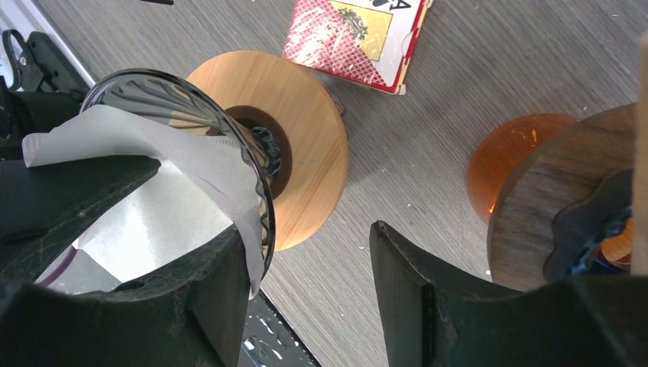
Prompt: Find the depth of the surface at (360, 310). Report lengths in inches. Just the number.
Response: 11.9

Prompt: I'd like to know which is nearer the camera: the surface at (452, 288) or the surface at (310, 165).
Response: surface at (452, 288)

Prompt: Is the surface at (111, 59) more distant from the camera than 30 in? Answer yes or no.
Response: no

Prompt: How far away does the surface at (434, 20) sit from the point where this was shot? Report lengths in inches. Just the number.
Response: 9.0

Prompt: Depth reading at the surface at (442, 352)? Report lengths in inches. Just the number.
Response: 2.6

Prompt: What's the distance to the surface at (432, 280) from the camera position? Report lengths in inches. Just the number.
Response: 3.1

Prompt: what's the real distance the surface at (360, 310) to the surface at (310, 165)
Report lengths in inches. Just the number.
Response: 7.0

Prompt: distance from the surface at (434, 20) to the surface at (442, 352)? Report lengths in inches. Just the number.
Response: 9.0

